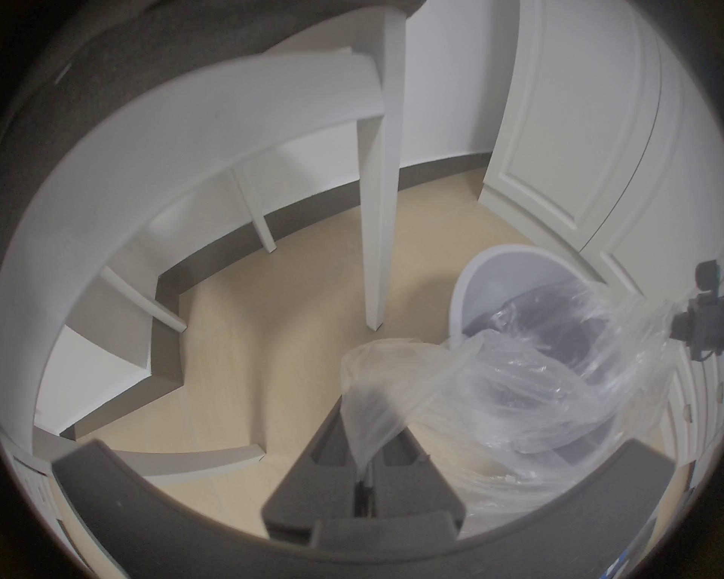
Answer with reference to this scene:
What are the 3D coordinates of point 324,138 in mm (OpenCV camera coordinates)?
(-95, -386, 417)

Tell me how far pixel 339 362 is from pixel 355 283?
0.185 metres

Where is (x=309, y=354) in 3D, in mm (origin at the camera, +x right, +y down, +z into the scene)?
(-103, 125, 365)

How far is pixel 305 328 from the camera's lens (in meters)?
0.396

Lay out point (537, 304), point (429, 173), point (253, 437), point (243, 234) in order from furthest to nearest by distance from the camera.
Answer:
1. point (429, 173)
2. point (243, 234)
3. point (253, 437)
4. point (537, 304)

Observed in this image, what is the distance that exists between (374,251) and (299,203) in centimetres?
41.1

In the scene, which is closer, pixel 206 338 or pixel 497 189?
pixel 206 338

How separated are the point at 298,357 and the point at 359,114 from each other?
380 millimetres

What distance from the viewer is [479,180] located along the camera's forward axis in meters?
0.756

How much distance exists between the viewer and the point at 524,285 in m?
0.202

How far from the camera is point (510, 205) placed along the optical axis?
1.758 feet

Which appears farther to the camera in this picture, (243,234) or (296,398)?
(243,234)

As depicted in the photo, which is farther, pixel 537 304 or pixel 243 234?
pixel 243 234

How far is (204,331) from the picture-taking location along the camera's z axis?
1.289 ft

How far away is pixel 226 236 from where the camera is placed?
0.448 m

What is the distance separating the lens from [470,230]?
0.553 m

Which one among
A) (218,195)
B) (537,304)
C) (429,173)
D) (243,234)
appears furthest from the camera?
(429,173)

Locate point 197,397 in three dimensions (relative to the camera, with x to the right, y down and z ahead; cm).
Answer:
(-35.2, 22.9, 30.7)

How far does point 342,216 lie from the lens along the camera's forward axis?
0.604 meters

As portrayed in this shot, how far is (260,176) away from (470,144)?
2.876 ft

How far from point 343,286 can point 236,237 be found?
12.89 inches

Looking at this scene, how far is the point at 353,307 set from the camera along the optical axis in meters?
0.421

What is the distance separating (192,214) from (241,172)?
0.170 meters
